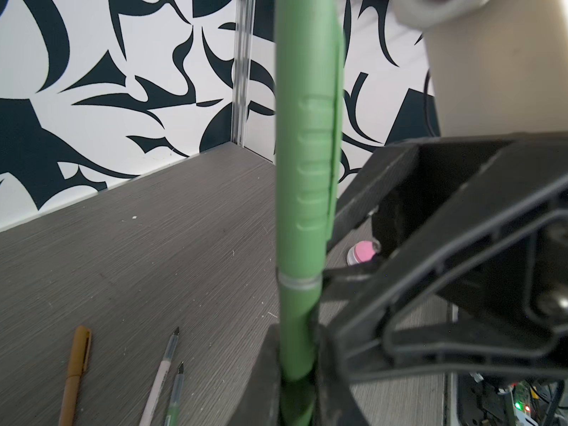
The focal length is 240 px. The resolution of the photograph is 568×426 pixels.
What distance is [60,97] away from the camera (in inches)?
17.12

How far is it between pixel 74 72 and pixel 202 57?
0.950 ft

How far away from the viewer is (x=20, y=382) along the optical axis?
0.288 m

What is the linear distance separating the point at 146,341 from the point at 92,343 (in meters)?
0.063

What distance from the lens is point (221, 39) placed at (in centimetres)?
64.2

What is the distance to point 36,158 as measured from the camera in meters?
0.447

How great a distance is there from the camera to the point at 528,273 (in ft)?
0.220

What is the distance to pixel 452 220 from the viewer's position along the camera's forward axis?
0.196 feet

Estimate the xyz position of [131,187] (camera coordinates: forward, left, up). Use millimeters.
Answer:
(559, 348, 57)

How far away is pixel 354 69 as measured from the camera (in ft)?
1.844

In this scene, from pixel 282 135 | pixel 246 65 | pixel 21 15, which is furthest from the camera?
pixel 246 65

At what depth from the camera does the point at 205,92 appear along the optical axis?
0.677 meters

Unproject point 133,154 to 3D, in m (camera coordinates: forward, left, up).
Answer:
(0.587, 0.361, 0.135)

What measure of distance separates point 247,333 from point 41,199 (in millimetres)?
469

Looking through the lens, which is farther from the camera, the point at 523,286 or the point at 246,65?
the point at 246,65

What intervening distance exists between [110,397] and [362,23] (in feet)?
2.424

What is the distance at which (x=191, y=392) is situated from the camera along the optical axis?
0.994ft

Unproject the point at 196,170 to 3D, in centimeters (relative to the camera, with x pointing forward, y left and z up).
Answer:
(65.2, 23.3, 11.1)

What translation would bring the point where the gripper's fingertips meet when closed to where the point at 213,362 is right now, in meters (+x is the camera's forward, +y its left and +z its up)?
(0.233, 0.096, -0.138)

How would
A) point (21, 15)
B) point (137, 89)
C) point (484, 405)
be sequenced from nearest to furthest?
point (484, 405) → point (21, 15) → point (137, 89)

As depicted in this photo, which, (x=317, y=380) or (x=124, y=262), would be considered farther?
(x=124, y=262)

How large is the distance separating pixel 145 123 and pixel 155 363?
491 millimetres

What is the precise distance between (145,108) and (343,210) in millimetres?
630

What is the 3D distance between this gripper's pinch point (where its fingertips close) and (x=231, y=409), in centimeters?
27.3

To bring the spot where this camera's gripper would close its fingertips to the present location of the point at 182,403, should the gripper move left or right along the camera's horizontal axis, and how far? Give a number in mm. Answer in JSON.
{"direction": "left", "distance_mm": 122}

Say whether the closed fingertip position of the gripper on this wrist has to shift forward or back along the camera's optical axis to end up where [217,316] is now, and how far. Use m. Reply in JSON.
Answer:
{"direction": "forward", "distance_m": 0.279}

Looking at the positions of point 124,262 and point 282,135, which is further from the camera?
point 124,262
